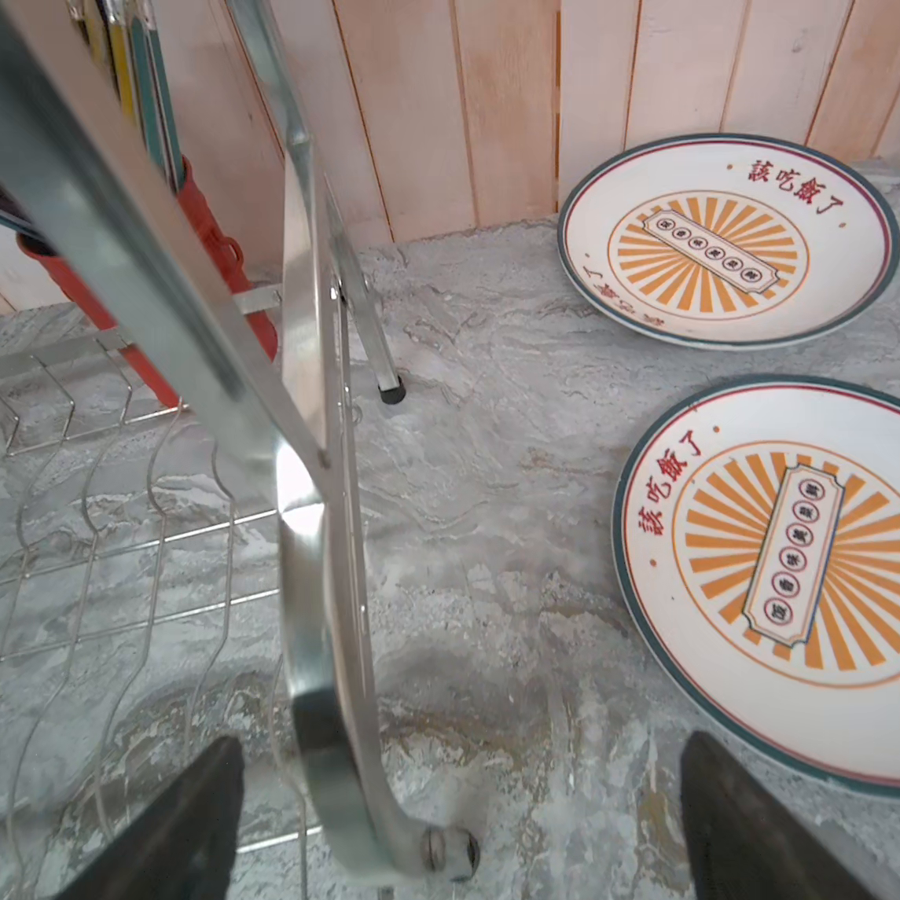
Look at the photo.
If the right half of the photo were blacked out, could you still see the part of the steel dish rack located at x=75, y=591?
Yes
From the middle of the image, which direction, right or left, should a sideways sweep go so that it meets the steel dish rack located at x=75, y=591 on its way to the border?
Left
